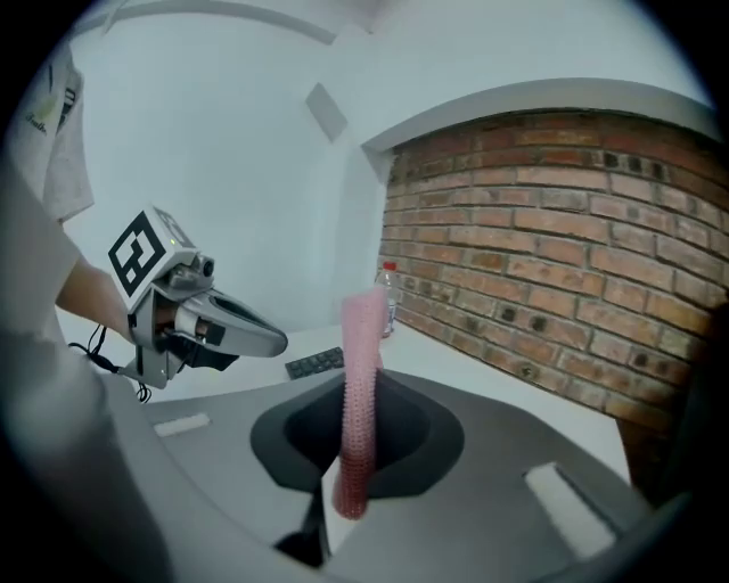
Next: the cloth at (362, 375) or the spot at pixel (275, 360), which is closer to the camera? the cloth at (362, 375)
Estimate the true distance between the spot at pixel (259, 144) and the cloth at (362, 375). 812 mm
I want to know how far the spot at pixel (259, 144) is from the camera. 475 mm
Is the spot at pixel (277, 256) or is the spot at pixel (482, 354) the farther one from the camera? the spot at pixel (277, 256)
